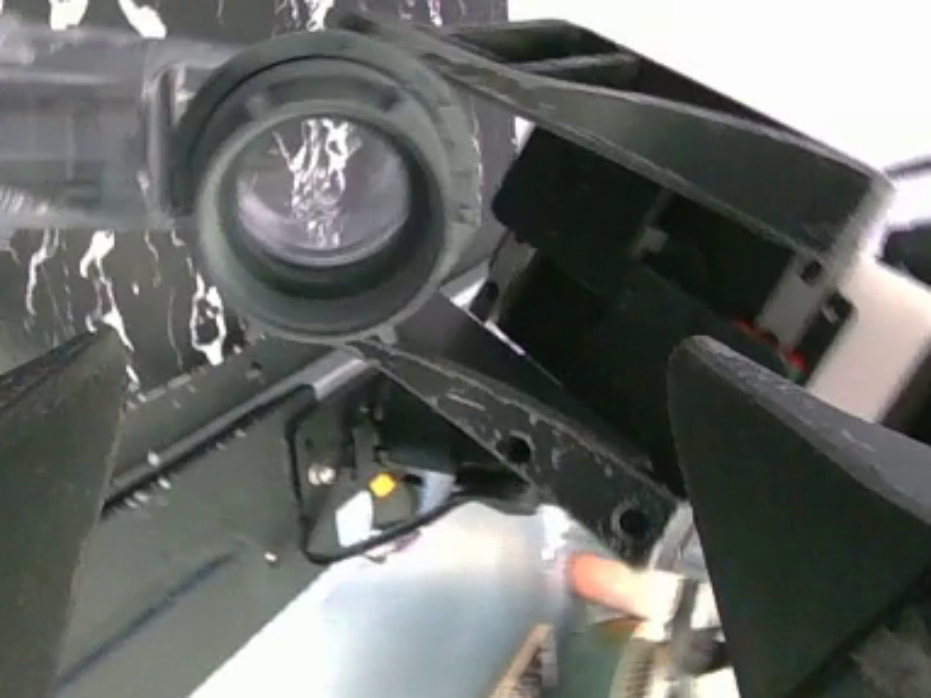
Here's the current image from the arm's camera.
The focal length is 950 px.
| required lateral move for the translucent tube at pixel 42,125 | left |
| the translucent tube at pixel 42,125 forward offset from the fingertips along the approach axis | 7.2 cm |
